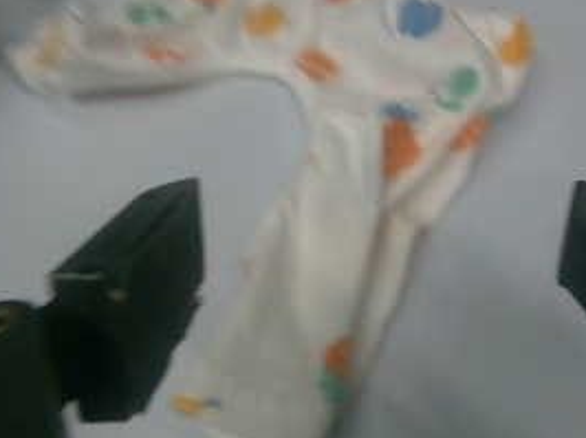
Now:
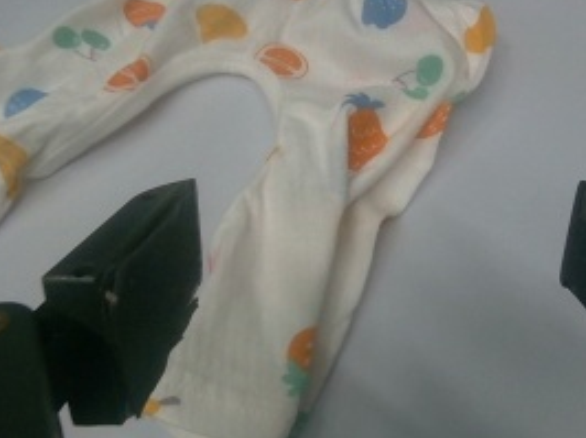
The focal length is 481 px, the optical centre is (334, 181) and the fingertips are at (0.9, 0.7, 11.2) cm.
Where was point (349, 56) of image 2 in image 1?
[384, 64]
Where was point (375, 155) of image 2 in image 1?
[409, 166]
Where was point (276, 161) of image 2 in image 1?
[311, 169]
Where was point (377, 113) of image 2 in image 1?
[412, 124]
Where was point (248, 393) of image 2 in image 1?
[285, 398]
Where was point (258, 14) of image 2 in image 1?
[298, 15]
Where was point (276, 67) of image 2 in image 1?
[311, 71]
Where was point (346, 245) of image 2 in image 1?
[381, 255]
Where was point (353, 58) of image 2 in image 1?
[388, 67]
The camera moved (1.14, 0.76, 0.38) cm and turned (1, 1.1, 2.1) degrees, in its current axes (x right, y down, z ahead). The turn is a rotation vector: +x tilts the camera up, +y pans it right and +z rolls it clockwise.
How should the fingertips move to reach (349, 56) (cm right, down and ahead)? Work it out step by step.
In image 1: (384, 64)
Lens distortion: small
Without the rotation = (384, 64) rotated by (-1, -1.1, -2.1) degrees = (370, 71)
Parallax in x = 370 − 349 = 21 px
Pixels from centre = 370 − 334 = 36 px
Depth = (focal length × move right − pixels from centre × move ahead) / parallax = (481 × 1.14 − 36 × 0.38) / 21 = (548.34 − 13.68) / 21 = 534.66 / 21 = 25.5 cm
Right of the camera = (x − centre x) × depth / focal length = (349 − 334) × 25.5 / 481 = 0.8 cm
Down from the camera = (y − centre y) × depth / focal length = (56 − 181) × 25.5 / 481 = -6.6 cm
From the fingertips = (right, down, depth) − fingertips = (0.8, -6.6, 25.5) − (0.9, 0.7, 11.2) = (-0.1, -7.3, 14.3) cm
Between the fingers? no
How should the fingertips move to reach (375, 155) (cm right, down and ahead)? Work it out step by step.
In image 1: (409, 166)
Lens distortion: small
Without the rotation = (409, 166) rotated by (-1, -1.1, -2.1) degrees = (399, 172)
Parallax in x = 399 − 375 = 24 px
Pixels from centre = 399 − 334 = 65 px
Depth = (focal length × move right − pixels from centre × move ahead) / parallax = (481 × 1.14 − 65 × 0.38) / 24 = (548.34 − 24.7) / 24 = 523.64 / 24 = 21.8 cm
Right of the camera = (x − centre x) × depth / focal length = (375 − 334) × 21.8 / 481 = 1.9 cm
Down from the camera = (y − centre y) × depth / focal length = (155 − 181) × 21.8 / 481 = -1.2 cm
From the fingertips = (right, down, depth) − fingertips = (1.9, -1.2, 21.8) − (0.9, 0.7, 11.2) = (1.0, -1.9, 10.6) cm
Between the fingers? no
